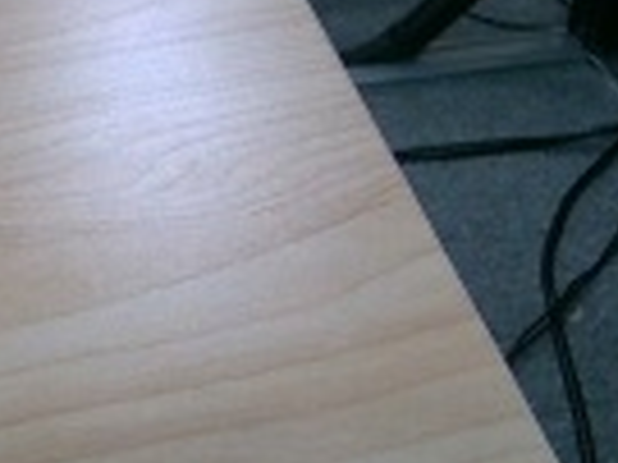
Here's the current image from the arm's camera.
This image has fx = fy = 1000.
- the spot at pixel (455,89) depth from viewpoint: 142.4 centimetres
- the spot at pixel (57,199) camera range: 20.7 centimetres
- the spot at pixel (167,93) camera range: 23.9 centimetres
